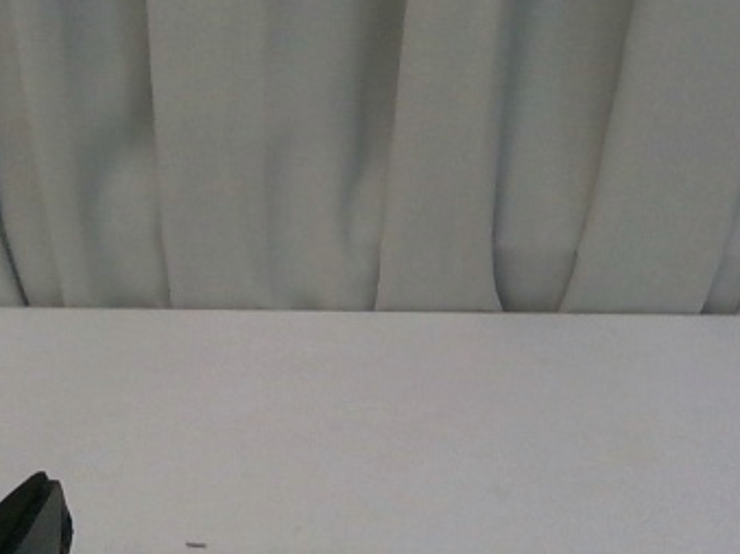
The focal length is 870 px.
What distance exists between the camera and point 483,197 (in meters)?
0.511

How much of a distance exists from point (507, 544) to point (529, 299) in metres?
0.194

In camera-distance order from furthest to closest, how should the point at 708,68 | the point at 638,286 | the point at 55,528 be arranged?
the point at 638,286 > the point at 708,68 > the point at 55,528

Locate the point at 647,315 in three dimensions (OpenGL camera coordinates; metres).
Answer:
(0.182, -0.025, -0.587)

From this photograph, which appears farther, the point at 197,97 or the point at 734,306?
the point at 734,306

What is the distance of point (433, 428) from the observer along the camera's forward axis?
497 mm

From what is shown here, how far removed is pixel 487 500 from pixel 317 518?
0.090 m

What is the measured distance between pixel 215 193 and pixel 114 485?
0.575 ft

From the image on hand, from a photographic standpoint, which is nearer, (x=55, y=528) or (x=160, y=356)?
(x=55, y=528)

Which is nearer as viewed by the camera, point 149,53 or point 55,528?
point 55,528

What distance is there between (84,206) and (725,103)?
370 millimetres

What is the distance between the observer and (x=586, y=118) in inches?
19.81

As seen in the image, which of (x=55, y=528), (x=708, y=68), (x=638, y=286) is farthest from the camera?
(x=638, y=286)

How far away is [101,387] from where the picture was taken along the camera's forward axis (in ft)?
1.669

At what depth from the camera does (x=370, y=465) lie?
1.555 ft

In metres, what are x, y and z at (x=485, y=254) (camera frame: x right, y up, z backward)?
(0.070, 0.014, -0.540)

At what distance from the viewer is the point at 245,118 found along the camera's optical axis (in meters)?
0.473

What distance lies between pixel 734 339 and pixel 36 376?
1.442 feet

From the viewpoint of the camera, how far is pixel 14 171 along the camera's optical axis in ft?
1.668

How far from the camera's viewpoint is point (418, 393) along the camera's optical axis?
0.518 m

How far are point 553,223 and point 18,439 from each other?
1.118 ft

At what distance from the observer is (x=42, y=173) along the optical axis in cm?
49.6

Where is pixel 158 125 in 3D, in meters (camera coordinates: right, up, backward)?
(-0.118, 0.084, -0.476)
